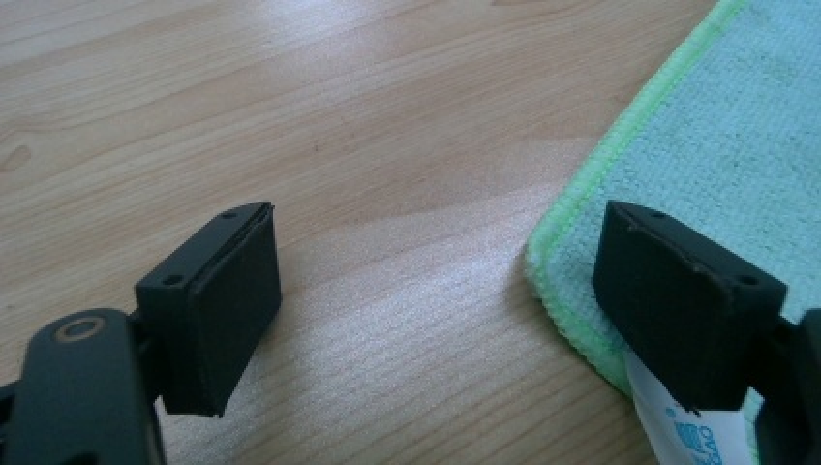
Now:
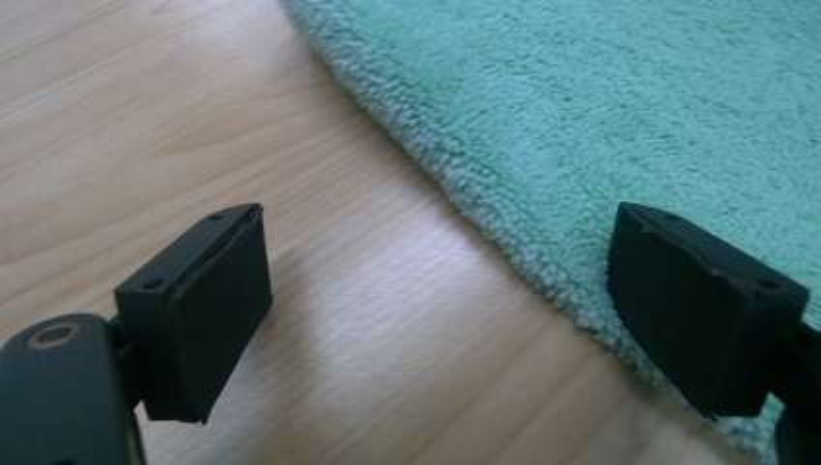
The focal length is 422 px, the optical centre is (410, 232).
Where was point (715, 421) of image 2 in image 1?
on the gripper
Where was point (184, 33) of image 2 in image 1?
[532, 26]
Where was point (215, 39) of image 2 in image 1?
[564, 37]
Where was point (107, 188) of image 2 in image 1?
[483, 161]
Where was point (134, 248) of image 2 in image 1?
[522, 226]
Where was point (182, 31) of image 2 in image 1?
[530, 24]
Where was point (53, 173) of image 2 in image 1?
[426, 136]
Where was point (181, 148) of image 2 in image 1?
[551, 135]
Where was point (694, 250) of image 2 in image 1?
on the gripper
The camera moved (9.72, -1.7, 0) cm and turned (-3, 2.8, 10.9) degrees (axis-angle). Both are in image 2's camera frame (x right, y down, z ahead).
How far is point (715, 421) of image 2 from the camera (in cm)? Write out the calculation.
Match in image 1: it moves with the camera, so can't triangulate
Estimated depth ≈ 8.4 cm
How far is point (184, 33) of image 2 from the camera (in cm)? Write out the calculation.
Match in image 1: (532, 26)
Lens distortion: small
Corrected for the turn = (532, 26) rotated by (3, -2.8, -10.9) degrees = (469, -18)
Shift in x = 469 - 184 = 285 px
Pixels from centre = 469 - 410 = 59 px
Depth = (focal length · move right - pixels from centre · move ahead) / shift = (422 · 9.72 - 59 · 0) / 285 = (4101.84 - 0) / 285 = 4101.84 / 285 = 14.4 cm
